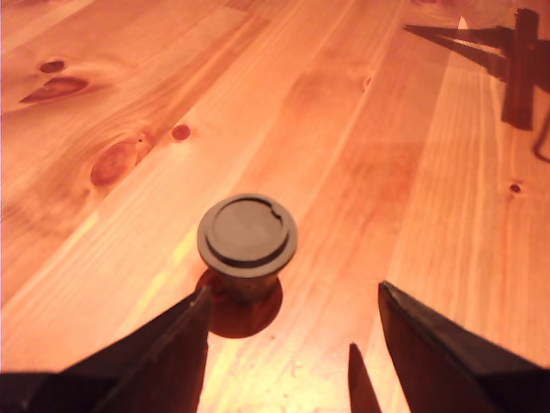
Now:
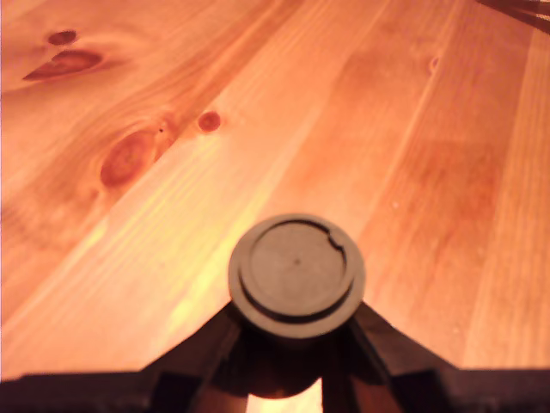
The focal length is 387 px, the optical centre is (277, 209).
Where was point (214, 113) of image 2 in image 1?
[185, 125]
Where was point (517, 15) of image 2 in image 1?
[439, 40]
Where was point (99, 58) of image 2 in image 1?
[85, 83]
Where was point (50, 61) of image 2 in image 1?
[42, 86]
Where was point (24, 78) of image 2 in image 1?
[21, 101]
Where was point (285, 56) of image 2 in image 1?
[244, 78]
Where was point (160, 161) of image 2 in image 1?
[140, 165]
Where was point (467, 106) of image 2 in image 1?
[393, 115]
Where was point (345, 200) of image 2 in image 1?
[292, 190]
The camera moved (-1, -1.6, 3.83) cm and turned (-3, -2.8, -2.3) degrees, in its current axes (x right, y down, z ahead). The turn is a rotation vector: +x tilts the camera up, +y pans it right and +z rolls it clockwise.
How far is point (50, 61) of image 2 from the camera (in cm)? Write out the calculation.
Match in image 1: (42, 86)
Lens distortion: small
With the camera's turn undone = (42, 86) rotated by (3, 2.8, 2.3) degrees = (69, 58)
Disparity in x = 69 - 50 = 19 px
Pixels from centre = 69 - 277 = -208 px
Depth = (focal length * move right - pixels from centre * move ahead) / disparity = (387 * (-1) - (-208) * 3.83) / 19 = (-387 - (-796.64)) / 19 = 409.64 / 19 = 21.6 cm
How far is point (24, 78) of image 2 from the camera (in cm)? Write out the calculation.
Match in image 1: (21, 101)
Lens distortion: small
With the camera's turn undone = (21, 101) rotated by (3, 2.8, 2.3) degrees = (48, 73)
Disparity in x = 48 - 24 = 24 px
Pixels from centre = 48 - 277 = -229 px
Depth = (focal length * move right - pixels from centre * move ahead) / disparity = (387 * (-1) - (-229) * 3.83) / 24 = (-387 - (-877.07)) / 24 = 490.07 / 24 = 20.4 cm
